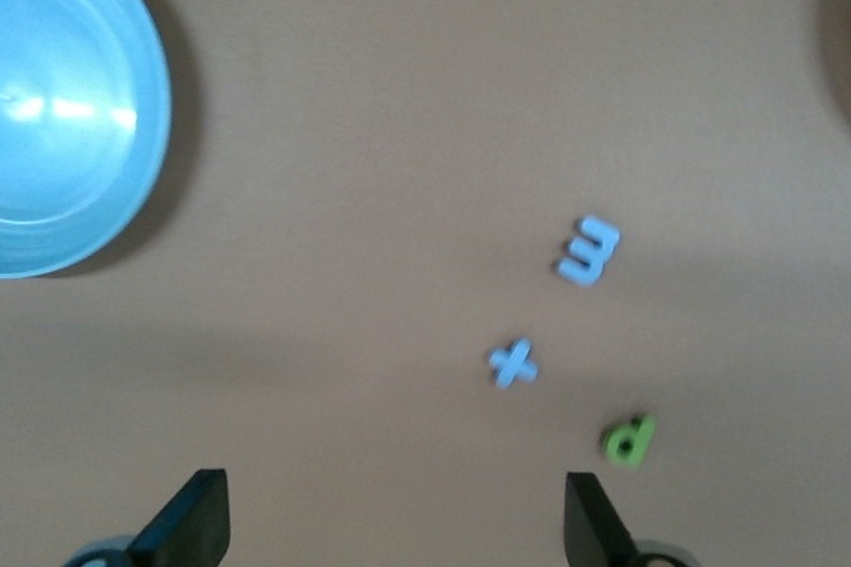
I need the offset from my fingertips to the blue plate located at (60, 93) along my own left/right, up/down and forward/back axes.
19.9 centimetres left; 15.6 centimetres up; 17.3 centimetres forward
